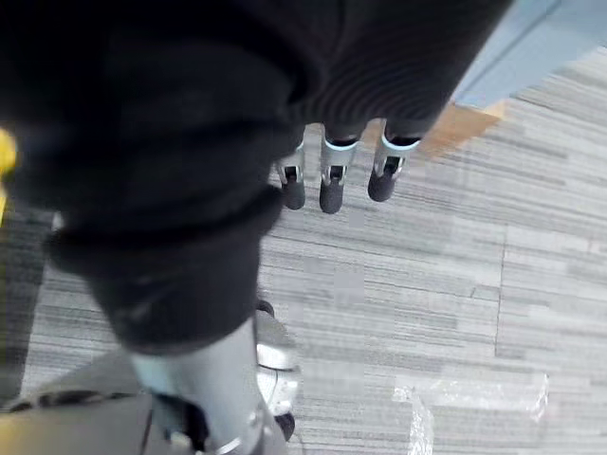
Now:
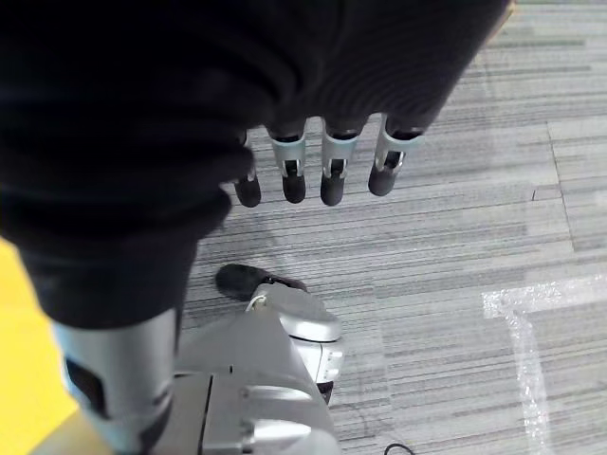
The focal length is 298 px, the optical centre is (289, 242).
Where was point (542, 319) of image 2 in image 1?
[445, 415]
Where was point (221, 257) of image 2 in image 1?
hidden
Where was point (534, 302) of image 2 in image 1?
[442, 396]
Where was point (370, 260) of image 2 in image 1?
[298, 314]
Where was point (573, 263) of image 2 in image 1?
[490, 367]
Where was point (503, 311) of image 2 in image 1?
[411, 397]
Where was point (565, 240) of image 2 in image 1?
[489, 343]
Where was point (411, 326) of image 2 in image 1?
[318, 392]
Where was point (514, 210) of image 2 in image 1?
[451, 301]
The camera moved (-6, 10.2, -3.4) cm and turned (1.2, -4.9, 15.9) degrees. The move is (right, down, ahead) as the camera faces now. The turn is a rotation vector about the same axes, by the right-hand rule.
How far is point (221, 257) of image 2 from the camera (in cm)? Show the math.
Match in image 1: hidden, so can't triangulate
Estimated depth ≈ 61.7 cm
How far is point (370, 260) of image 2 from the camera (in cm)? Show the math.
Match in image 1: (298, 314)
Lens distortion: small
Without the rotation = (298, 314) rotated by (-1.2, 4.9, -15.9) degrees = (344, 312)
Shift in y = 312 − 260 = 52 px
Pixels from centre = 312 − 242 = 70 px
Depth = (focal length × move down − pixels from centre × move ahead) ÷ shift = (298 × 10.2 − 70 × (-3.4)) ÷ 52 = (3039.6 − (-238)) ÷ 52 = 3277.6 ÷ 52 = 63.0 cm
